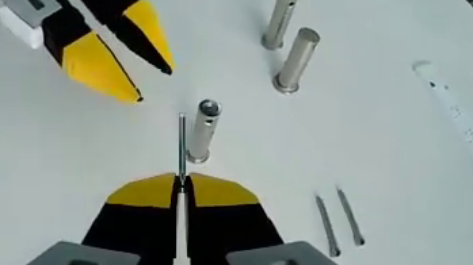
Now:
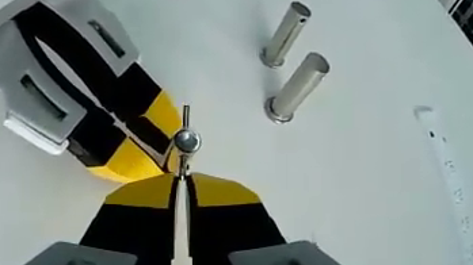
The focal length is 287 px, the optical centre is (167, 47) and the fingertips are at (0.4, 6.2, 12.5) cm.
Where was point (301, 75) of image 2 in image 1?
[297, 49]
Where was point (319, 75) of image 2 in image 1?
[311, 45]
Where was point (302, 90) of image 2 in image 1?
[300, 62]
